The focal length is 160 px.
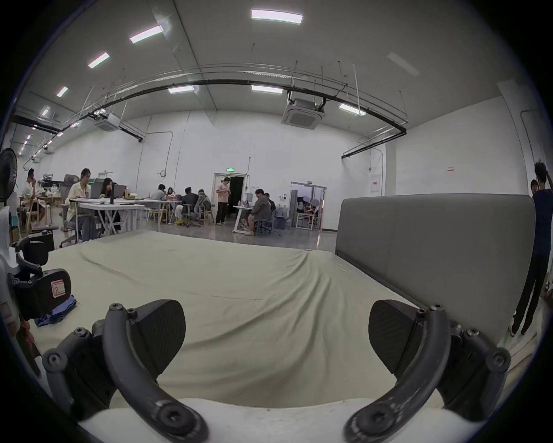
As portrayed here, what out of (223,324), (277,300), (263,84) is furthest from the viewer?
(263,84)

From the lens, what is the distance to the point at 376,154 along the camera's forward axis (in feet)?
22.875

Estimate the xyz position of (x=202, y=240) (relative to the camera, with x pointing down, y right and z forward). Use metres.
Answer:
(0.168, -0.648, 1.328)

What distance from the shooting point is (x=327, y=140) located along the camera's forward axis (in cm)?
722.9

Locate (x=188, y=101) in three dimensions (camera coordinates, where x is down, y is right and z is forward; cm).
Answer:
(-554.1, -404.4, 547.1)

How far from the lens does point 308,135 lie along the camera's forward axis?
281.11 inches

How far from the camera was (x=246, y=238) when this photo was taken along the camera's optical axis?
4223 millimetres

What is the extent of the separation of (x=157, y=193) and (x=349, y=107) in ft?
24.510

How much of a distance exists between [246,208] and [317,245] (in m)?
2.202

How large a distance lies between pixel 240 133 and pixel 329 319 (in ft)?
26.067

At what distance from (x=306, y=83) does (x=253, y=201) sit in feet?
16.877

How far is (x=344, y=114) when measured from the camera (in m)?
5.854

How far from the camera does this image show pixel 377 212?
910mm

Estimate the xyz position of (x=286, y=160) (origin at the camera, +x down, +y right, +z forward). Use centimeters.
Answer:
(-281.5, 47.3, 716.5)

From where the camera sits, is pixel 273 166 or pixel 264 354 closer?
pixel 264 354

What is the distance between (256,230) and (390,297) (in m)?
4.408

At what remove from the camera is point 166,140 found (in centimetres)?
631.9

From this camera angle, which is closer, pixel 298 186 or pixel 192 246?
pixel 192 246

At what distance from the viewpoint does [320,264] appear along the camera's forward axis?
108.9 cm

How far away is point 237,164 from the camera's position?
6939mm

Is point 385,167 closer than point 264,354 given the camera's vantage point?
No

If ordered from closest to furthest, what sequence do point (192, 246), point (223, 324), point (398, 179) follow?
point (223, 324) < point (192, 246) < point (398, 179)

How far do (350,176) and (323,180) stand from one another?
155.9 cm
